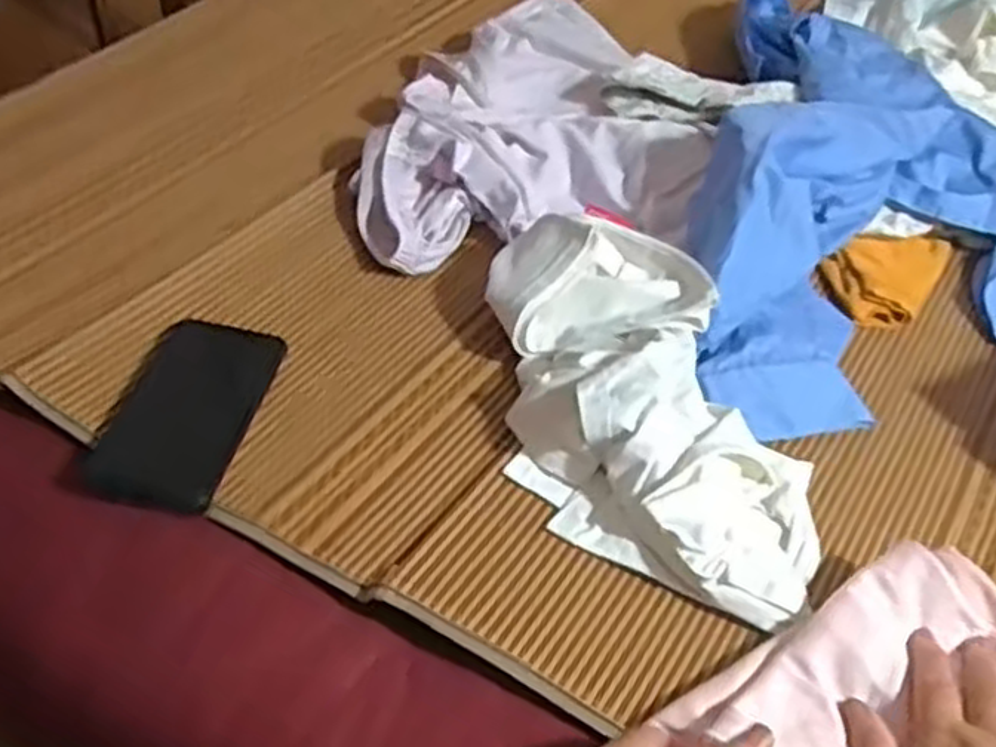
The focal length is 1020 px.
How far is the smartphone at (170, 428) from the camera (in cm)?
65.6
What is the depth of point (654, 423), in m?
0.624
